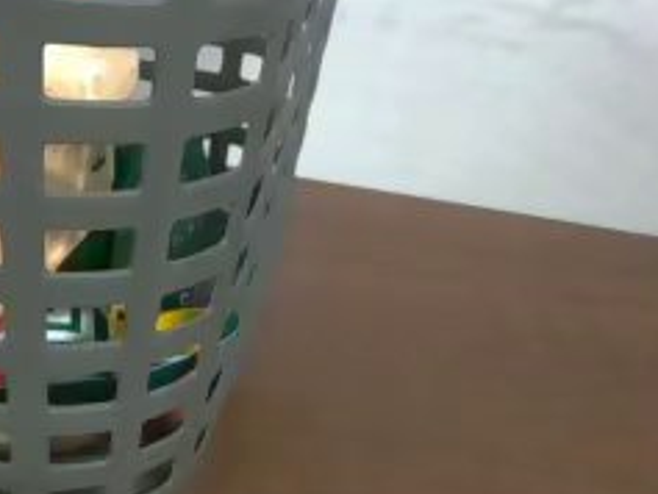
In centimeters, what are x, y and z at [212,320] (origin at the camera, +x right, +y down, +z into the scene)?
(-3.4, 2.1, 25.9)

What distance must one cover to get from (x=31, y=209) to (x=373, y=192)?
0.437 m

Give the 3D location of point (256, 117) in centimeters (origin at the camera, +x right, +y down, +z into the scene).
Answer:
(-1.8, -3.2, 22.5)

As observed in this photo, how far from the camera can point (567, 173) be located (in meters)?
0.627

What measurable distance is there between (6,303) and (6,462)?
6.6 cm

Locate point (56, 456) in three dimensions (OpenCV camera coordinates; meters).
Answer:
(-0.080, 0.061, 0.258)

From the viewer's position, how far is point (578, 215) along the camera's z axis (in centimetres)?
64.0

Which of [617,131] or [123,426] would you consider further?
[617,131]

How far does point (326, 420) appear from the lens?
402mm

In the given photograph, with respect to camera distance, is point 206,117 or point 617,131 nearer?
point 206,117

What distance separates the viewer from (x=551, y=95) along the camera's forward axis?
0.602 m

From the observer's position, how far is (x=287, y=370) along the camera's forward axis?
1.408 feet

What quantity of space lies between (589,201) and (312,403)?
12.18 inches

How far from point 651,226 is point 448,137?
6.13 inches

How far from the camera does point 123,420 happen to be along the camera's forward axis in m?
0.253

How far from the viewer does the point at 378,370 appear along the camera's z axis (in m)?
0.441

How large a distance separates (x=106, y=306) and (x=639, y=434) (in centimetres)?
29.3

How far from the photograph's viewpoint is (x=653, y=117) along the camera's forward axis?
1.984ft

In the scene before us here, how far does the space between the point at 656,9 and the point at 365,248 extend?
9.29 inches

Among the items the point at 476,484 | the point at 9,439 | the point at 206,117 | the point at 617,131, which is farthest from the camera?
the point at 617,131

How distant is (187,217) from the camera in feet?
0.724

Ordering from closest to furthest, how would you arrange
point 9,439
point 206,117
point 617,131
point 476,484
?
point 206,117 → point 9,439 → point 476,484 → point 617,131
